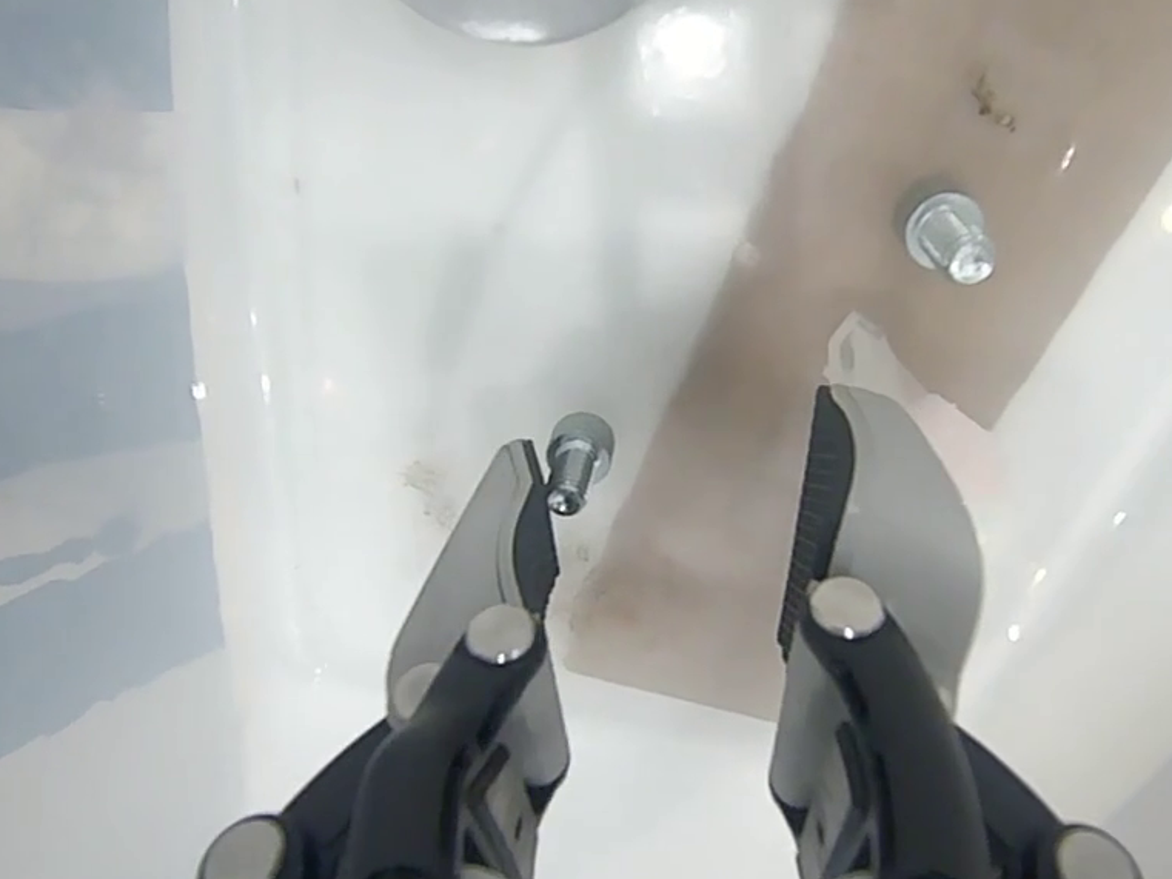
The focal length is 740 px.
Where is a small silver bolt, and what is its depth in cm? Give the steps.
Location: (950, 242)
Edges: (904, 237), (989, 237)
Apparent size = 989 - 904 = 85 px
Real size ≈ 1.2 cm
Depth = focal length × real size / apparent size = 740 × 1.2 / 85 = 10.4 cm
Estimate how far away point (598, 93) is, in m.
0.111
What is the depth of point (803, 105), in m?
0.111
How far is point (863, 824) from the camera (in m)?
0.070
